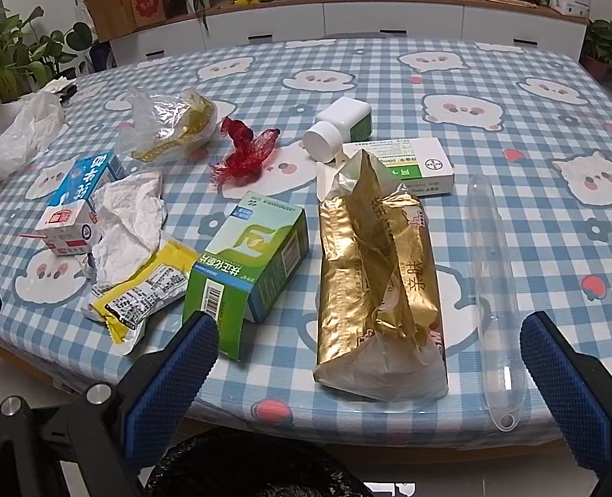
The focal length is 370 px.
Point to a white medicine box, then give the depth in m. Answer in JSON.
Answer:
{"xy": [412, 165], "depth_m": 0.302}

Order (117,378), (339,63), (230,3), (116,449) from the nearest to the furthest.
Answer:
(116,449)
(117,378)
(339,63)
(230,3)

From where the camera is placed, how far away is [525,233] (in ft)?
0.871

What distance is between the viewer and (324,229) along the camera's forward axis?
28.3cm

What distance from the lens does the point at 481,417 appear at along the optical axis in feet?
0.621

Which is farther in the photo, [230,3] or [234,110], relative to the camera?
[230,3]

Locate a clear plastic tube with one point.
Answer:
[493,297]

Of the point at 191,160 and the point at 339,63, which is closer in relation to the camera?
the point at 191,160

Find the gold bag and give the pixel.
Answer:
(382, 279)

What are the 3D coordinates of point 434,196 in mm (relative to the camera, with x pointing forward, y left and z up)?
(309, -112, 45)

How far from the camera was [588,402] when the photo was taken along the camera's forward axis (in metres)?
0.058

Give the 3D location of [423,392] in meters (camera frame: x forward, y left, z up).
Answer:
(0.187, -0.062, -0.081)

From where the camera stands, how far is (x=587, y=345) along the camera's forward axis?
196 mm

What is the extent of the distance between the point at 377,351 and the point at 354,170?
0.146 m

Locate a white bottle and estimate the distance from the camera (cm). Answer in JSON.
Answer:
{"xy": [337, 129], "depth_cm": 33.4}

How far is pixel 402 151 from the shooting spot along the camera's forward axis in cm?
31.7

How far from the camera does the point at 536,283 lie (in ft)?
0.772

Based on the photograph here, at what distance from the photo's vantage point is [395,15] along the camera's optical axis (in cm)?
123.1

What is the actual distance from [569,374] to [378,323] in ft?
0.330

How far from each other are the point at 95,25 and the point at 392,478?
2065mm

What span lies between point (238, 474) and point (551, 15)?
5.797 feet
